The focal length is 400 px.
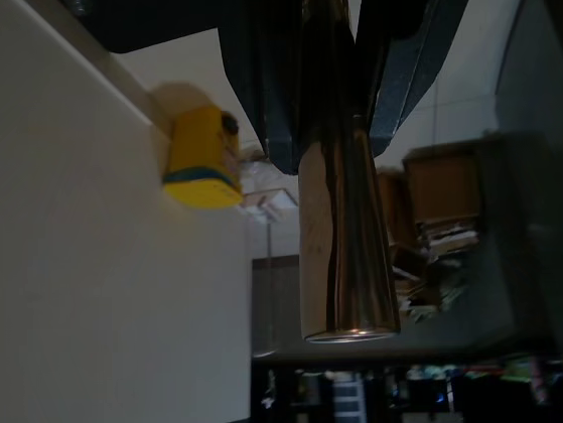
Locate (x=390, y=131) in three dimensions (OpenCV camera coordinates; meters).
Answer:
(0.022, -0.016, 0.082)

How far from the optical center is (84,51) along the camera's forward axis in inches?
34.62

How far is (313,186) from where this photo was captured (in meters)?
0.073

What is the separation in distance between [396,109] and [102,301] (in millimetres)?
896

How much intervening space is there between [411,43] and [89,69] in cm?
99.8

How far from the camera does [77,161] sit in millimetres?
843

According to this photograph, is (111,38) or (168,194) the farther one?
(168,194)

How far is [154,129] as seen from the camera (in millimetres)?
1106

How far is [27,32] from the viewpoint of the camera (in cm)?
77.0

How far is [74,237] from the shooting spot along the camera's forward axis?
807mm

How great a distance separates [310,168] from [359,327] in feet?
0.097

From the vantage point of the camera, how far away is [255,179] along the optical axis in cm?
136.9

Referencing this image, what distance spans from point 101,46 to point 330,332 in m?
1.037

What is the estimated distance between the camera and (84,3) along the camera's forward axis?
2.601 ft

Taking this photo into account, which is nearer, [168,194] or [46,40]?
[46,40]

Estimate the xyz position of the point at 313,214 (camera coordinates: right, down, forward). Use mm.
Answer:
(6, 1, 71)

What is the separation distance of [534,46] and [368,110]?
0.942m

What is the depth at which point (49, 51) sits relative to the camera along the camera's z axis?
813 millimetres

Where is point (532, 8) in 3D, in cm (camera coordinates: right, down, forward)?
(51.0, -41.3, 80.1)
